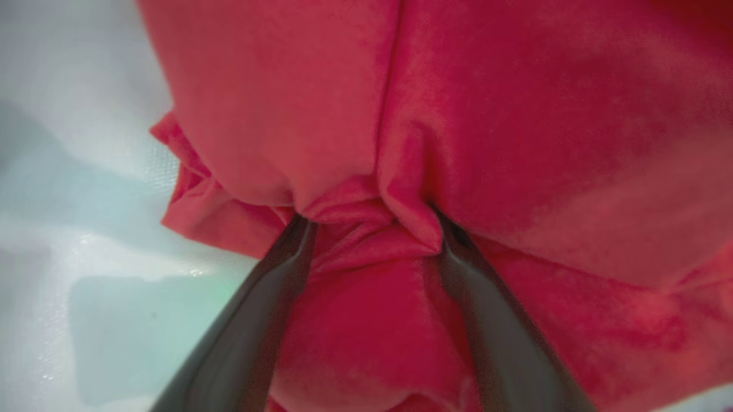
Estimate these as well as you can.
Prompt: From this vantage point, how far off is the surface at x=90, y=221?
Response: 8.3 cm

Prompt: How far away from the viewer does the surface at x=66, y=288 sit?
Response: 8.5 cm

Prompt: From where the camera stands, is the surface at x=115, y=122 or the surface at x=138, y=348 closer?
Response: The surface at x=115, y=122

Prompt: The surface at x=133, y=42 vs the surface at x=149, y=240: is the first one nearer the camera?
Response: Yes

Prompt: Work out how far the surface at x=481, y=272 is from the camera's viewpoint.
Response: 7.5 cm

